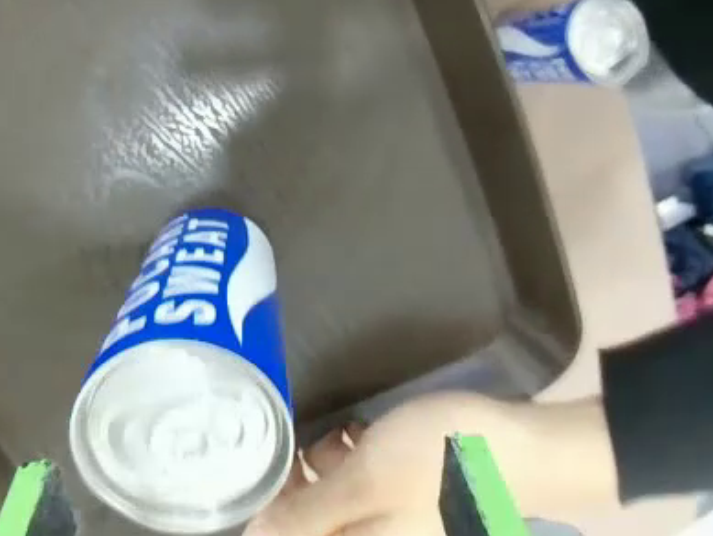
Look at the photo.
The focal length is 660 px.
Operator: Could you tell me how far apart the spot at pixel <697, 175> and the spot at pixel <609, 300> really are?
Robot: 106.7 centimeters.
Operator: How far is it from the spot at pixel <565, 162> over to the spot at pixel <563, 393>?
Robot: 19.5 centimeters.
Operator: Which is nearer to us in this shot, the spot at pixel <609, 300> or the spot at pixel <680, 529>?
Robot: The spot at pixel <609, 300>.
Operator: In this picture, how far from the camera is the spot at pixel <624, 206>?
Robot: 50.7 centimeters.
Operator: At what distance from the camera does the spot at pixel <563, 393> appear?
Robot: 54.6 centimeters.
